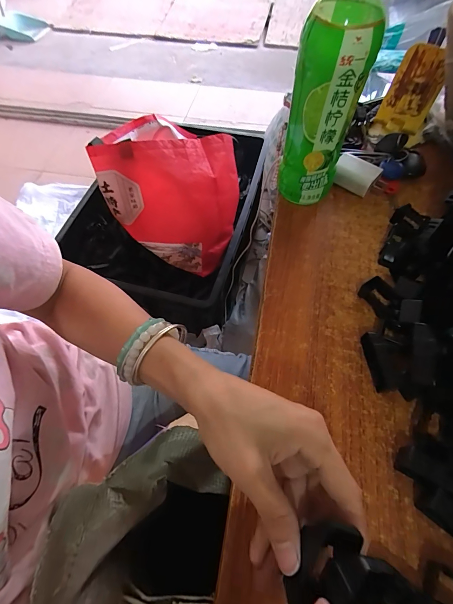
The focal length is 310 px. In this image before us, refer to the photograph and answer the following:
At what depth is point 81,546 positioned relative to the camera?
0.31 m

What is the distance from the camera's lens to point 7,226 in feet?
0.77

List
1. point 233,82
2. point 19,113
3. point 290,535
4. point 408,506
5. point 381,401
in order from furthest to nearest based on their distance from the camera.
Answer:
point 233,82, point 19,113, point 381,401, point 408,506, point 290,535

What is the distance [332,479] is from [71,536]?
10.74 inches

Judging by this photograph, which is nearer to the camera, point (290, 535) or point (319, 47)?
point (290, 535)

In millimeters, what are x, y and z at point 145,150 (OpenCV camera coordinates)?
(-144, -268, 546)

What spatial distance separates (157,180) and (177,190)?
4.1 centimetres

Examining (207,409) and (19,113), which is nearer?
(207,409)

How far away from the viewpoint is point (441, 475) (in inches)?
8.57

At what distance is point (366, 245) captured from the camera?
0.34 m

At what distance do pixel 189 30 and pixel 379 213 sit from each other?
236.0cm

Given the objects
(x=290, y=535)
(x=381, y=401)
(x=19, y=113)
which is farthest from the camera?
(x=19, y=113)

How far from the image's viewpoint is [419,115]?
0.40 meters

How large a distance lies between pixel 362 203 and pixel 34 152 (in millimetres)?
1732

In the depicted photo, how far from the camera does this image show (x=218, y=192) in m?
0.64

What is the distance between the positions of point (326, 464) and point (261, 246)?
975 mm

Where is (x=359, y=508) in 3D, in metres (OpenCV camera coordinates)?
(0.070, 0.108, 0.166)

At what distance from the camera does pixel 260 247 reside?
1100 mm

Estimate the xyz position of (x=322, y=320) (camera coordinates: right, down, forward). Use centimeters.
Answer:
(9.3, 1.8, 30.0)

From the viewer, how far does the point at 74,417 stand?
0.32 metres

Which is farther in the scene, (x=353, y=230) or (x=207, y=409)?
(x=353, y=230)

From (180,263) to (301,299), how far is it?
0.44 m

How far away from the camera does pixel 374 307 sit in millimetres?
302
